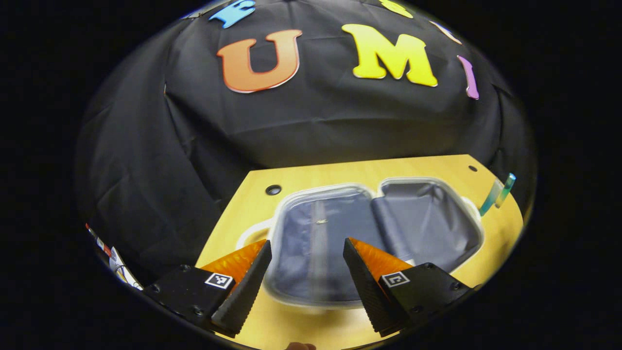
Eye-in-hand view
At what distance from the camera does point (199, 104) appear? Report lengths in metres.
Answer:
0.375 metres.
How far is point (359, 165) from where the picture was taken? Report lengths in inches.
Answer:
20.6 inches.
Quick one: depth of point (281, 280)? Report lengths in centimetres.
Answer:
17.7 centimetres.
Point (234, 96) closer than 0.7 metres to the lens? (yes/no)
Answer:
Yes.
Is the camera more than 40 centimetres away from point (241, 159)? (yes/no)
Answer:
Yes.
